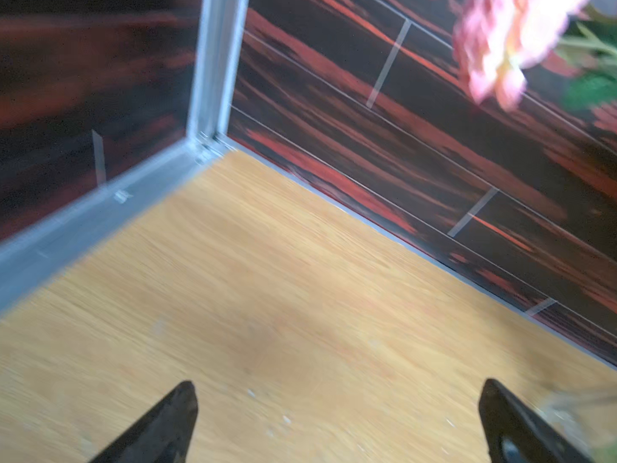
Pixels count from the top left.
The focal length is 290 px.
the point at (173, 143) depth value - 46.5 centimeters
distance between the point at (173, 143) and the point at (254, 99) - 14.2 centimeters
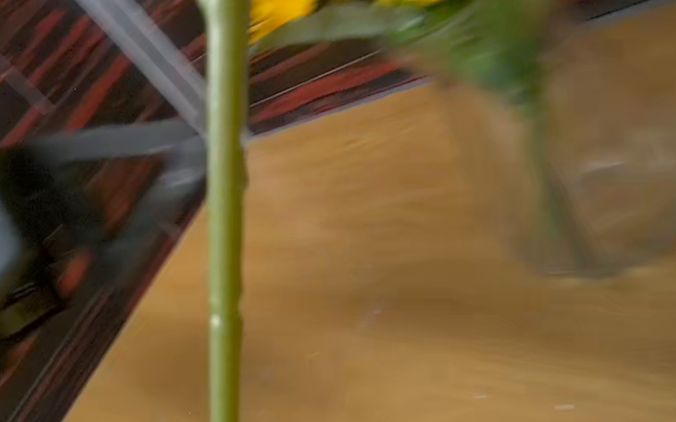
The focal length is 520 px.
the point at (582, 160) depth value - 32.3 centimeters
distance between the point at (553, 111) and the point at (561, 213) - 5.5 centimeters
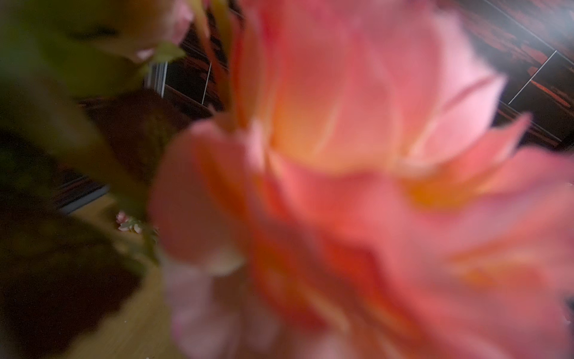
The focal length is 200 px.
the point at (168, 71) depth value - 53.3 centimeters
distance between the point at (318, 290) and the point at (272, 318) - 1.3 centimeters
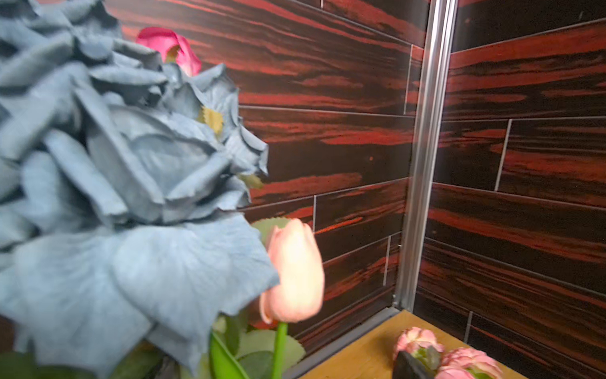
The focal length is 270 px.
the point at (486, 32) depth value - 48.7 centimeters
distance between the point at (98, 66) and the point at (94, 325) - 7.6 centimeters
